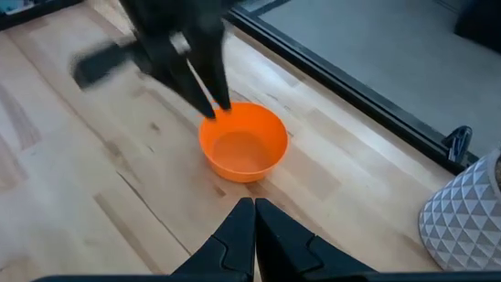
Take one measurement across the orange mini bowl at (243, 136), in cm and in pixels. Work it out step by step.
Physical span ≈ 11.4 cm
Edges: (209, 159), (281, 123)
Apparent span = √((281 − 209)² + (159 − 123)²) = 80 px
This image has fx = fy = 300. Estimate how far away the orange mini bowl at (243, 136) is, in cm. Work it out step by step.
Distance = focal length × physical span / apparent span = 300 × 11.4 / 80 = 42.8 cm
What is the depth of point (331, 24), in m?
2.16
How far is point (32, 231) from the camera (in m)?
0.35
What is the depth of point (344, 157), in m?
0.44
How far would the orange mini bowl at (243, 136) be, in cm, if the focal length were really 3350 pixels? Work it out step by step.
Distance = focal length × physical span / apparent span = 3350 × 11.4 / 80 = 477.4 cm
